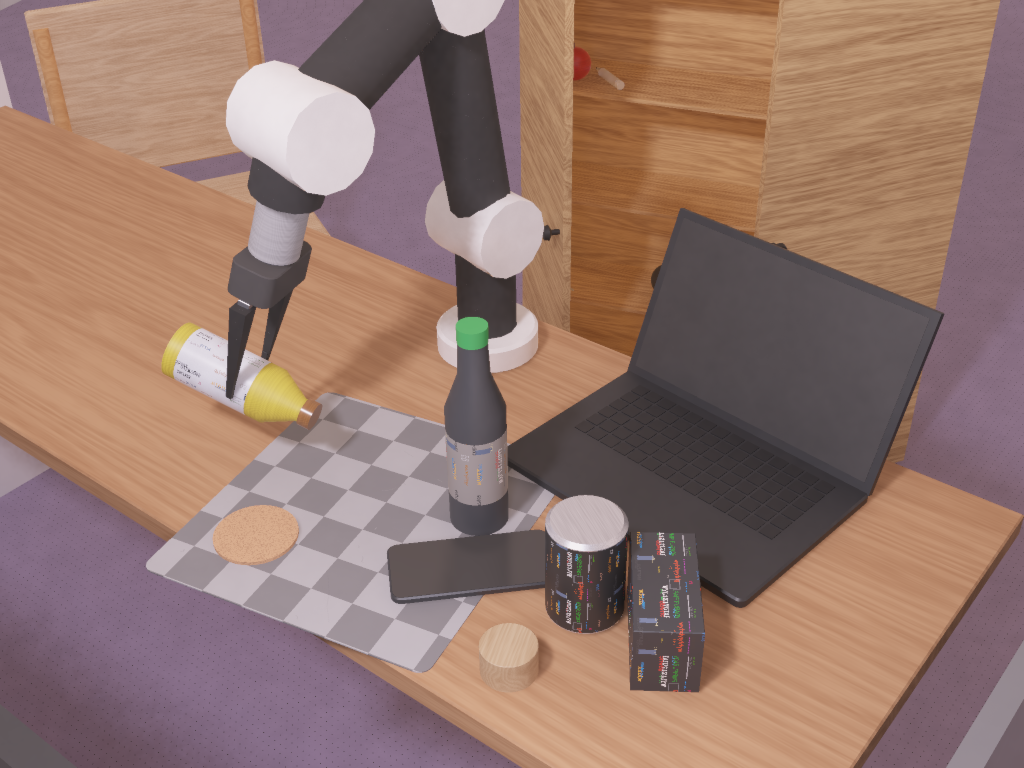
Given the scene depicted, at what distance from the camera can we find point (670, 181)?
2541mm

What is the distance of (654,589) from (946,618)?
0.288 metres

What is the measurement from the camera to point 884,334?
126.7 centimetres

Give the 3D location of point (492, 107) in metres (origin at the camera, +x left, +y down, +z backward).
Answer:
(0.021, -0.293, -1.333)

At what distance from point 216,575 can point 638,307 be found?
1.501m

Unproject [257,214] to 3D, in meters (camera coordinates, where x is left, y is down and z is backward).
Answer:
(0.239, -0.159, -1.180)

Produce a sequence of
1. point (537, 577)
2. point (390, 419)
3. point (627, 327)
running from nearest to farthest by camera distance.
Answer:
1. point (537, 577)
2. point (390, 419)
3. point (627, 327)

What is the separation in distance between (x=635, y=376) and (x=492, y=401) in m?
0.326

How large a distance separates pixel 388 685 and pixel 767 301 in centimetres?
104.2

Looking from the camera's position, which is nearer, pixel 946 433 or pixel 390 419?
pixel 390 419

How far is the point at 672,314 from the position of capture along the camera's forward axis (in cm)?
143.1

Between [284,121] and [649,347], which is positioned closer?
[284,121]

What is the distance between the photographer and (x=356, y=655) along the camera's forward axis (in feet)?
3.800

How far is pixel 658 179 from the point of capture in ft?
8.363

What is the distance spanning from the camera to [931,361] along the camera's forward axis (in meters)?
2.814

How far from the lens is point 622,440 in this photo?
1.366 m

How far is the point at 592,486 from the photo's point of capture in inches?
51.33
